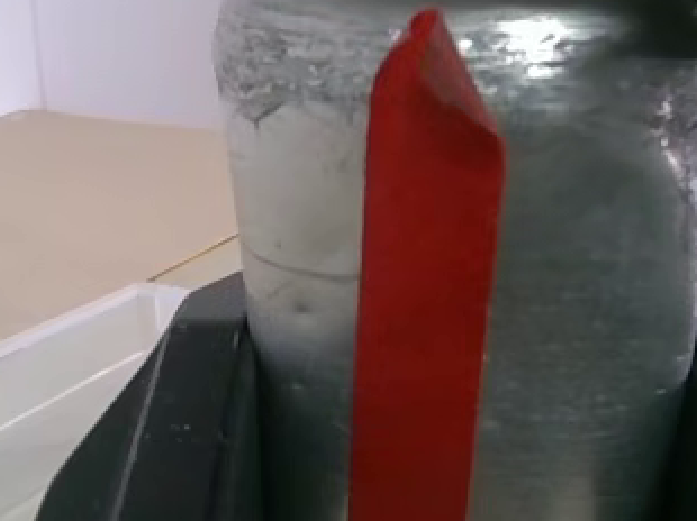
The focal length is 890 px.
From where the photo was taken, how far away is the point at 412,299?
6.3 centimetres

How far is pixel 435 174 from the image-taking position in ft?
0.197

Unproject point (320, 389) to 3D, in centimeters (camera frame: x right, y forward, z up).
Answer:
(-0.2, 7.0, -1.0)

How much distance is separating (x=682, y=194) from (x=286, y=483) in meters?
0.040

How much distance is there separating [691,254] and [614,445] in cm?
1.6

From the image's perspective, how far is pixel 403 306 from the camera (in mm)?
63

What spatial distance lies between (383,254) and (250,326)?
1.9 cm

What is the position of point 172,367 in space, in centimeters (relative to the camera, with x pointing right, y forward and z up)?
(-1.4, 7.2, -0.9)

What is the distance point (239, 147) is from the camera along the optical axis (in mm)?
70

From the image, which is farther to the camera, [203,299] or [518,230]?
[203,299]

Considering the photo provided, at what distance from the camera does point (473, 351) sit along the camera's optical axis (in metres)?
0.064

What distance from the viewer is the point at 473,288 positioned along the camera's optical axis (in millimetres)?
62

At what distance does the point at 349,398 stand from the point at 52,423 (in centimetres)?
22.0

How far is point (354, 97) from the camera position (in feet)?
0.200

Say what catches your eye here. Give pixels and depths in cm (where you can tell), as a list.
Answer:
- clear box (19,434)
- jar (466,382): 6.5 cm

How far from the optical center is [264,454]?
7.7cm
